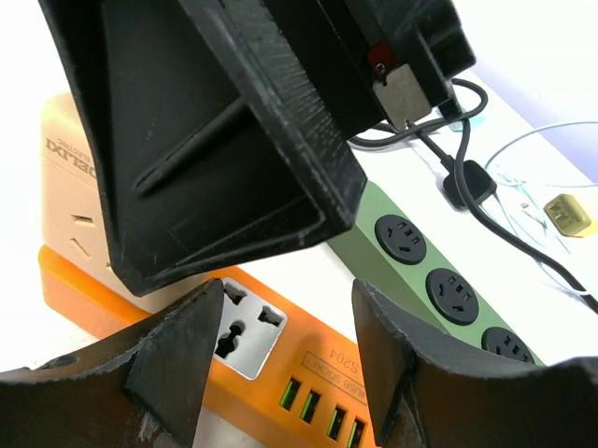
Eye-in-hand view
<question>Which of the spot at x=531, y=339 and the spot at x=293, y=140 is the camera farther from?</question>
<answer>The spot at x=531, y=339.</answer>
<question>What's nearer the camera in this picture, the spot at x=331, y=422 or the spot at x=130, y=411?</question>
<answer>The spot at x=130, y=411.</answer>
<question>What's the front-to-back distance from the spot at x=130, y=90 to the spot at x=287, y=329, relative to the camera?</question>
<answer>88 millimeters.</answer>
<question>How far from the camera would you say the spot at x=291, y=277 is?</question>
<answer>206 millimeters.</answer>
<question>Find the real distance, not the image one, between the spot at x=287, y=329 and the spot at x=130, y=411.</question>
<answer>87 millimeters.</answer>
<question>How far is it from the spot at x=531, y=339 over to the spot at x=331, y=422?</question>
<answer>192 millimeters.</answer>
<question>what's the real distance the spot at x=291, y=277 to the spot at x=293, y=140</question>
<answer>162 millimeters.</answer>
